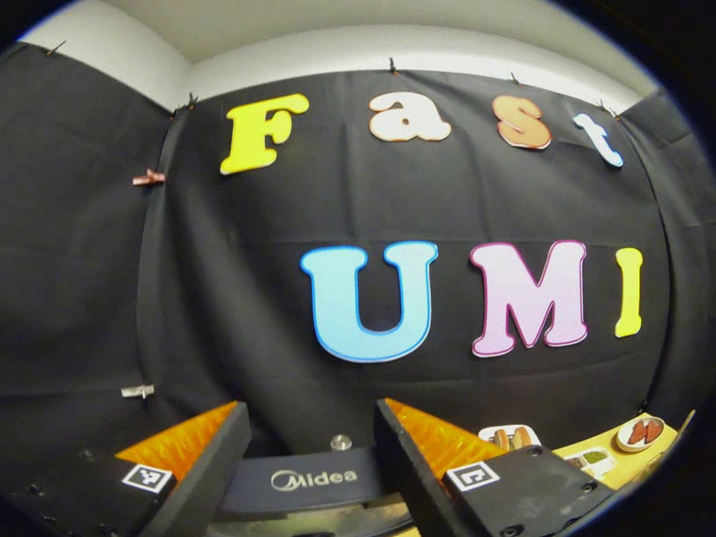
Say which is nearer to the lens: the spot at (x=214, y=161) or the spot at (x=446, y=383).
A: the spot at (x=446, y=383)
B: the spot at (x=214, y=161)
A
In this picture, how far from the camera is the spot at (x=119, y=260)?
A: 1242 millimetres
B: 265 millimetres
C: 2690 millimetres
D: 573 millimetres
D
Estimate the camera's range to the spot at (x=435, y=140).
A: 1493 millimetres
B: 331 millimetres
C: 3171 millimetres
D: 703 millimetres
D
Give me the range from the camera to the spot at (x=204, y=235).
A: 340 millimetres
B: 694 millimetres
B
From this vantage point, how far off is the spot at (x=328, y=201)?
A: 503 millimetres
B: 708 millimetres
C: 253 millimetres
D: 357 millimetres
B
What's the z-distance of the spot at (x=417, y=404) from the camera?
A: 361 millimetres
B: 229 millimetres
C: 896 millimetres
D: 569 millimetres
D
